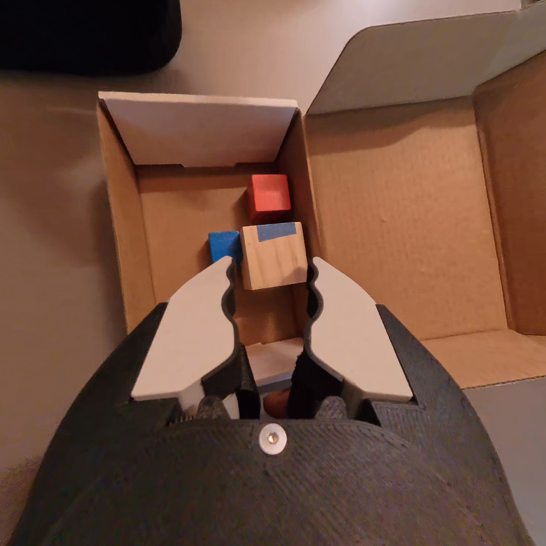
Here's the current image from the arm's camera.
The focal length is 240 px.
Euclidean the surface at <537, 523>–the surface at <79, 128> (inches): 21.5
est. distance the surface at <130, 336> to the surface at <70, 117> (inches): 6.8
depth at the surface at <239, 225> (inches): 7.2
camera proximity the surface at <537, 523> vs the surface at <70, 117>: surface at <70, 117>
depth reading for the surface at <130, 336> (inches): 3.0
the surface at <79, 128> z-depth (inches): 6.3
